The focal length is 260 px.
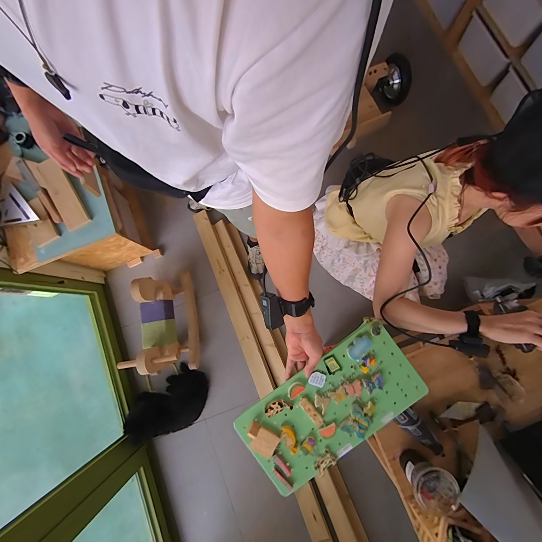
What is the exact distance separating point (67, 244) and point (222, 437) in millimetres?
1173

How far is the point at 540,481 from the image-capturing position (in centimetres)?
60.4

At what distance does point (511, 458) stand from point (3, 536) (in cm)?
139.2

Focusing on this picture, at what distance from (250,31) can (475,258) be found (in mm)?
1570

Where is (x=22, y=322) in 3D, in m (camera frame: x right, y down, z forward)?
(-1.599, 0.329, 1.646)

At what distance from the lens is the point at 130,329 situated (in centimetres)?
141.9

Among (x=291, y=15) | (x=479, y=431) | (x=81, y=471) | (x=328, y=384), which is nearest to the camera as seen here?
(x=291, y=15)

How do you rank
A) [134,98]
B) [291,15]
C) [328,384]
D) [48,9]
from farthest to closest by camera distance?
[328,384]
[134,98]
[48,9]
[291,15]

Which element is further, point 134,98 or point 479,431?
point 479,431

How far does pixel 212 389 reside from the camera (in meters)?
1.331

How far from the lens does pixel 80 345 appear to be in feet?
5.259

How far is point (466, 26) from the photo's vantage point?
4.750 feet

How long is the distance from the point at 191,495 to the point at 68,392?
89.8cm

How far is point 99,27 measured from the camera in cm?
16.2

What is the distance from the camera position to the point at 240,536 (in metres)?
1.213

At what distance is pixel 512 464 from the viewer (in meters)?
0.648

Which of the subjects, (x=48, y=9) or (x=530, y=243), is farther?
(x=530, y=243)

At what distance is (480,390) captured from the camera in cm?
71.0

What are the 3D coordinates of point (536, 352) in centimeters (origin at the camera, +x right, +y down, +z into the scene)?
(74.5, 22.9, 71.8)

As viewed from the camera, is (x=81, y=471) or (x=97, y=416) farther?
(x=97, y=416)

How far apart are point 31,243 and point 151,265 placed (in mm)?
563

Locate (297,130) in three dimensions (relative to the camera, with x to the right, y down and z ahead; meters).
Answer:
(0.020, -0.108, 0.196)

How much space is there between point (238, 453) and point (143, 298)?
1.032m
